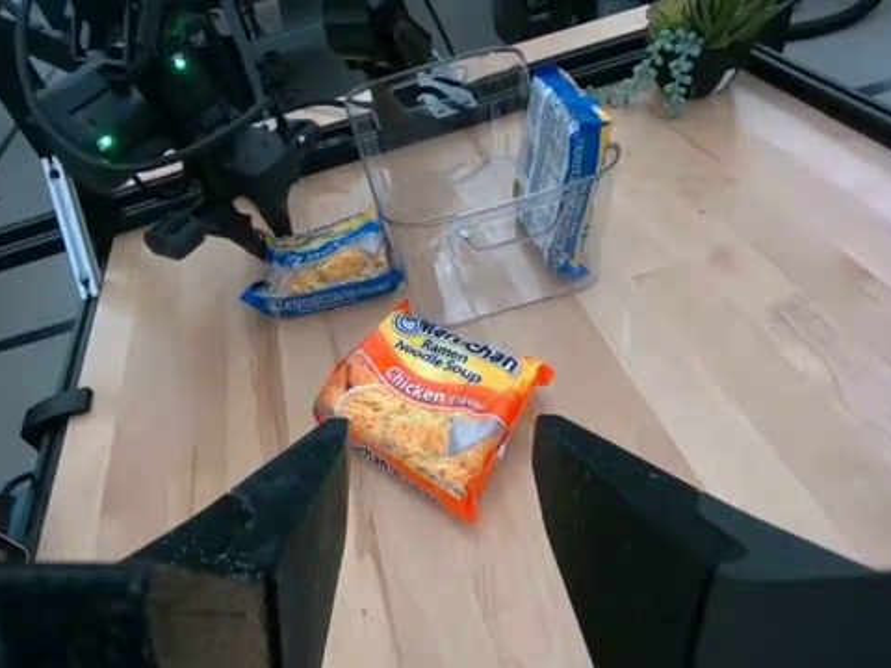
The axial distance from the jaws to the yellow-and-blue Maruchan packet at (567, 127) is 13.4 in.
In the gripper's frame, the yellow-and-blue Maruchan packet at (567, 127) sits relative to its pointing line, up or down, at 1.8 in up.
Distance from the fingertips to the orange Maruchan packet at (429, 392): 10.9 in.
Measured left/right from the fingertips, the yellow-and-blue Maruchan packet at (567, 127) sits 4.5 in right.
